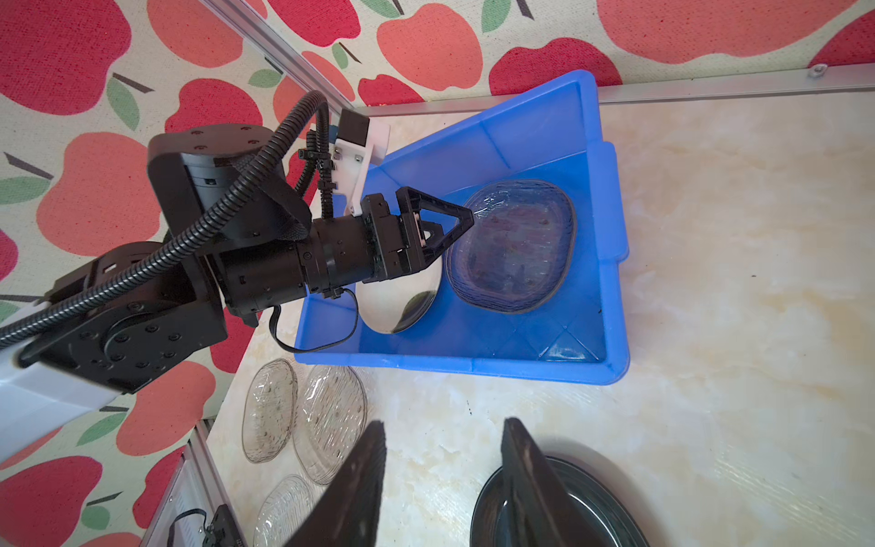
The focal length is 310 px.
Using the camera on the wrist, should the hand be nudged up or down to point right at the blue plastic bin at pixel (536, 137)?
up
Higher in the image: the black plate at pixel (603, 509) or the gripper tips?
the gripper tips
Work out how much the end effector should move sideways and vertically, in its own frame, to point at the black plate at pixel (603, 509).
right 13 cm and down 18 cm
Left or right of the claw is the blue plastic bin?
right
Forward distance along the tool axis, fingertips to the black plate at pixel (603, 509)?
7 cm
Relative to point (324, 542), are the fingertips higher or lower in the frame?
higher
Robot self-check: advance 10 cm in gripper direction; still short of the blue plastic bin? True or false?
true
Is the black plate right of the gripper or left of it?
right
